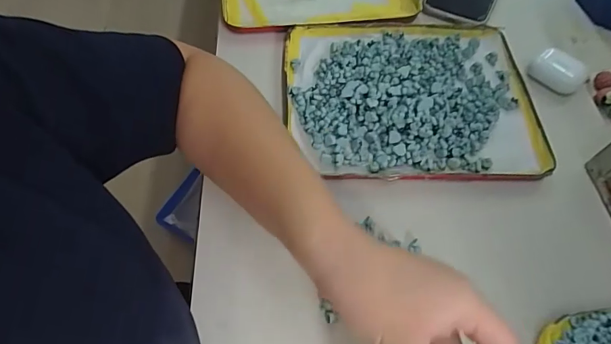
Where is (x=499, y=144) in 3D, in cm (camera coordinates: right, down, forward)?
(18.4, -2.8, 42.3)

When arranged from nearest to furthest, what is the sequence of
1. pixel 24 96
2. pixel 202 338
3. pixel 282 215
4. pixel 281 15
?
pixel 24 96 → pixel 282 215 → pixel 202 338 → pixel 281 15

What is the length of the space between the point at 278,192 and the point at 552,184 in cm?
28.2

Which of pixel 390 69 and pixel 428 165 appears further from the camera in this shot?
pixel 390 69

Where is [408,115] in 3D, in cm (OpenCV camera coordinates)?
(9.9, -5.6, 41.8)

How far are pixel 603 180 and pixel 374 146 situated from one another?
205mm

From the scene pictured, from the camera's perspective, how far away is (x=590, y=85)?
1.610 ft

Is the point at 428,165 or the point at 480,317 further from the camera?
the point at 428,165

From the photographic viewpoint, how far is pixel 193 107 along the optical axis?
0.312 m

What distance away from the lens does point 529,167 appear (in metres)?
0.412

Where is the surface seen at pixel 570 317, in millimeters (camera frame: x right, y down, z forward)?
(195, 107, 340)

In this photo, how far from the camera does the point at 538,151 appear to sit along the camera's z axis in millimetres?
423

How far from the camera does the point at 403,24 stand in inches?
19.84

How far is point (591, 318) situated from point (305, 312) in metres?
0.210

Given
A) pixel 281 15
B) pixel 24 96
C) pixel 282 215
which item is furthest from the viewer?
pixel 281 15

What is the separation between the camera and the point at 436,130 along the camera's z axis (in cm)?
41.3

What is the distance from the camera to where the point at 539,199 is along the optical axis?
1.337 ft

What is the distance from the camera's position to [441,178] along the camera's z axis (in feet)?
1.313

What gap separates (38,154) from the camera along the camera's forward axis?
0.697ft

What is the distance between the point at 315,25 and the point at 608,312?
1.242 feet

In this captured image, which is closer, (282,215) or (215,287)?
(282,215)

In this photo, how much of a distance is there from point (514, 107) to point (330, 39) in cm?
20.9

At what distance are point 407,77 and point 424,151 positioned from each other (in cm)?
8.9
